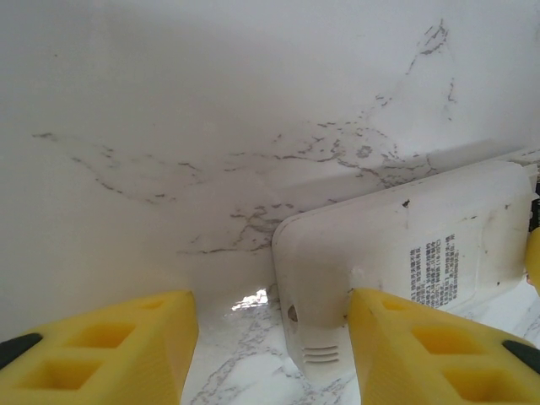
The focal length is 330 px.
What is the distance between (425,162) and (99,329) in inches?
4.38

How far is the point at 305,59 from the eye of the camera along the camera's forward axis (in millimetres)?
90

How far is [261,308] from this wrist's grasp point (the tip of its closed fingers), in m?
0.007

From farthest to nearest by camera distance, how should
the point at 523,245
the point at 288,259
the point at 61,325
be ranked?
1. the point at 523,245
2. the point at 288,259
3. the point at 61,325

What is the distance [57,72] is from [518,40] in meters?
0.153

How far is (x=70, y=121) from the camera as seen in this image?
7.1 centimetres

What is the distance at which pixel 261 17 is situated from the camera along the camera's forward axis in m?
0.083

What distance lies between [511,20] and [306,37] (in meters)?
0.088

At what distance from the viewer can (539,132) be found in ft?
0.465

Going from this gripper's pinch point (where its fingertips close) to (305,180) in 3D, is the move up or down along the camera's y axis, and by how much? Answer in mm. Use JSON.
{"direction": "up", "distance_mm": 36}

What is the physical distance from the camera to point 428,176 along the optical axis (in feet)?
0.390

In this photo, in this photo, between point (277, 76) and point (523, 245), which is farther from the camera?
point (523, 245)

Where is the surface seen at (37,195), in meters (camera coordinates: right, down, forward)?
(-0.050, -0.001, 0.071)

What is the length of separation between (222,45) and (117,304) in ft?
0.226

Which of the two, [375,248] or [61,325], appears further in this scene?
[375,248]

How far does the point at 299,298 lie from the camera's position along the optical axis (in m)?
0.090

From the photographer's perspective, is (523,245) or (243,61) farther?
(523,245)

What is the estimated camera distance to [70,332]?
66 millimetres

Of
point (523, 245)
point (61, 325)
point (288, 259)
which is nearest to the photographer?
point (61, 325)

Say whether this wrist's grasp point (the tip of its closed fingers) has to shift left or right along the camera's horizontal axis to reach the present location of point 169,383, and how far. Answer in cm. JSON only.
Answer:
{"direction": "left", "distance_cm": 2.4}

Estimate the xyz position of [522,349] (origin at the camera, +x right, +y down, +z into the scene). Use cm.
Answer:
(4.8, 2.8, 6.2)

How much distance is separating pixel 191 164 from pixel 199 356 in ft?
0.183

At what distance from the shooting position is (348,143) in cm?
10.2

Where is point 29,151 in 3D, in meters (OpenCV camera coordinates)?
(-0.050, -0.010, 0.069)

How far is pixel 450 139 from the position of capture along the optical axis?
0.120m

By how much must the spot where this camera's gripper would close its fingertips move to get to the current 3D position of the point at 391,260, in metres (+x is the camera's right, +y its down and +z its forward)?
(0.035, -0.012, 0.000)

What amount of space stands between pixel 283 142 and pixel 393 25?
5.1 cm
